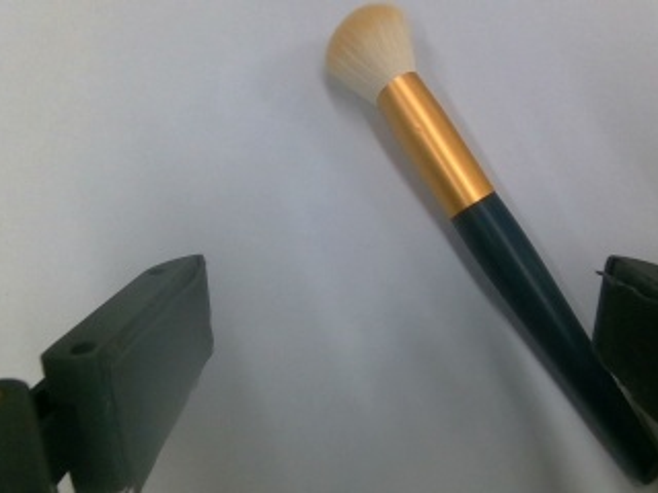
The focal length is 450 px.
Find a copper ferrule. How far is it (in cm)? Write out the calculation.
Location: (424, 130)
Edge pixels: (390, 80), (471, 202)
Span in pixels = sqrt((471 - 390)^2 + (202 - 80)^2) = 146 px
Physical span: about 4.5 cm
Distance from the camera = focal length * physical span / span in pixels = 450 * 4.5 / 146 = 13.9 cm
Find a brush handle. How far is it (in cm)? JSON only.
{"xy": [498, 245], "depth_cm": 13.5}
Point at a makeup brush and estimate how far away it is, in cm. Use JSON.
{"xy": [369, 62], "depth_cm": 13.7}
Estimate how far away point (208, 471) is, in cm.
13.5
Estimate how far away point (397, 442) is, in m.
0.137
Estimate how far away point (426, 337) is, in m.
0.143
